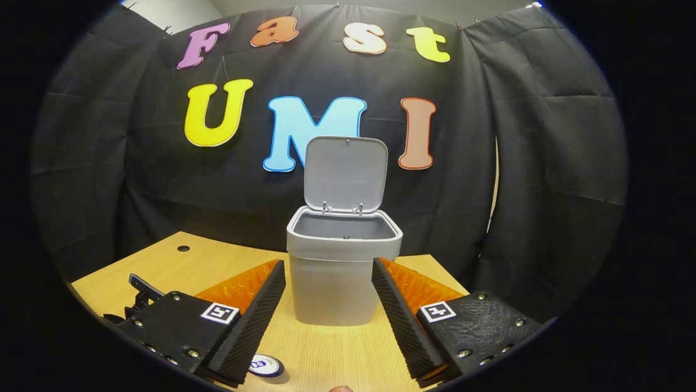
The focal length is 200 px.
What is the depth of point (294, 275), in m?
0.310
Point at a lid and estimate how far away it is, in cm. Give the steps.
Position in the image: (347, 160)
Edge pixels: (304, 171), (385, 177)
Size in pixels = √((385 − 304)² + (177 − 171)²) = 81 px
Real size ≈ 19.1 cm
Distance from the camera = focal length × real size ÷ size in pixels = 200 × 19.1 ÷ 81 = 47.2 cm
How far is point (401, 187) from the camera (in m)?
0.696
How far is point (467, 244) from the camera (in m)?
0.654
